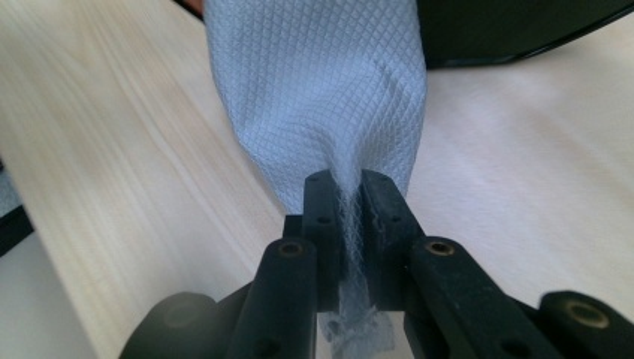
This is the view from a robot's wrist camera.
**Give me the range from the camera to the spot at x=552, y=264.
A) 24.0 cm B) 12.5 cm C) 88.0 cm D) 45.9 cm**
B) 12.5 cm

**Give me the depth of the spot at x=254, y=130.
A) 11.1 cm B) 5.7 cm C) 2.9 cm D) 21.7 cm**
A) 11.1 cm

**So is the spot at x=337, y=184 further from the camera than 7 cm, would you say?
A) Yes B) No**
A) Yes

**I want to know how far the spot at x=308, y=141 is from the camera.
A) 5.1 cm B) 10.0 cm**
B) 10.0 cm

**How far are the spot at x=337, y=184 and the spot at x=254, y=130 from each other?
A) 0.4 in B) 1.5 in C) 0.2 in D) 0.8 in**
B) 1.5 in

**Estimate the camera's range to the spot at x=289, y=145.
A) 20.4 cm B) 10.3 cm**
B) 10.3 cm

